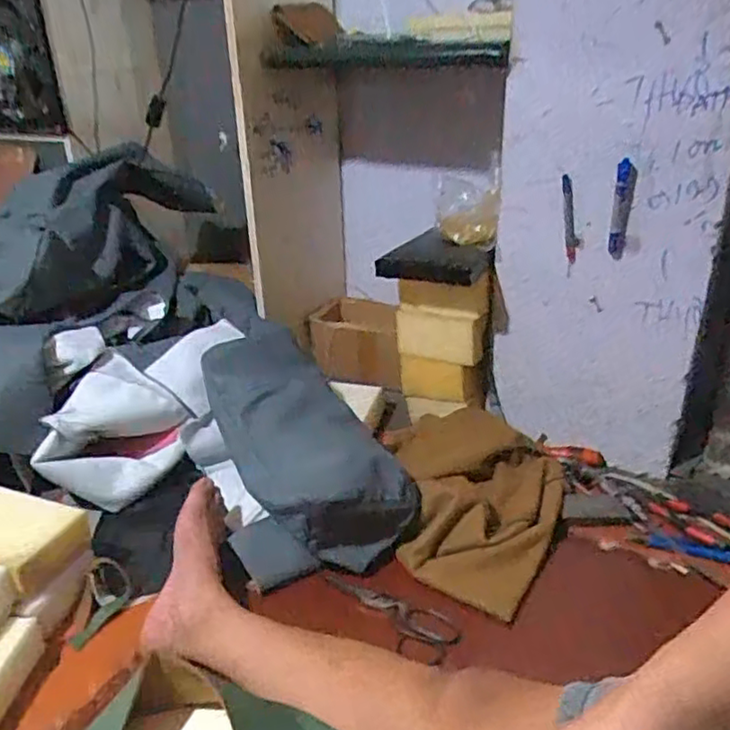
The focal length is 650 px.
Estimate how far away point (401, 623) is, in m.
0.839
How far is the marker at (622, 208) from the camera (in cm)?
97.2
